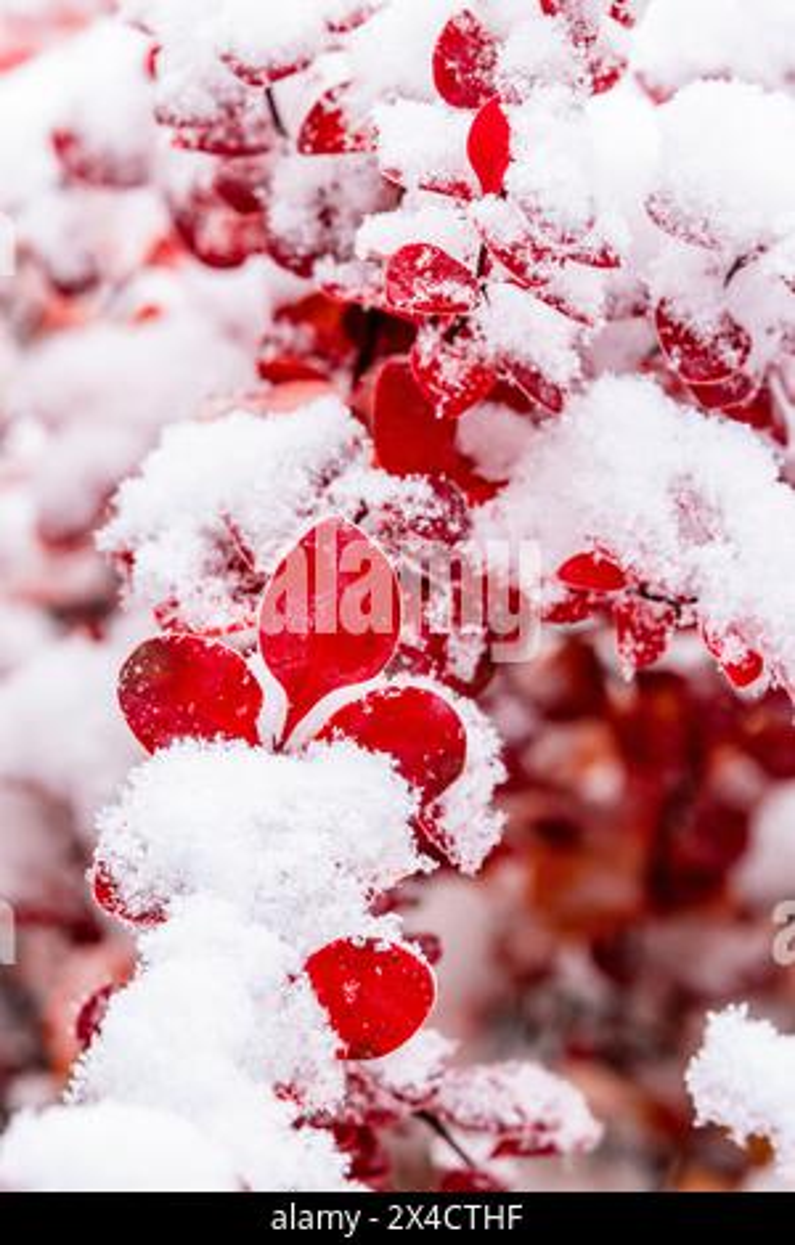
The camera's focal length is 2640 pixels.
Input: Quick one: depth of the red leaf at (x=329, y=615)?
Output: Approx. 29.2 cm.
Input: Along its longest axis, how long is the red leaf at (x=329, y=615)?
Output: Approx. 2.4 cm.
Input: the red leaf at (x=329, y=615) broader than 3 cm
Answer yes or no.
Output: No.
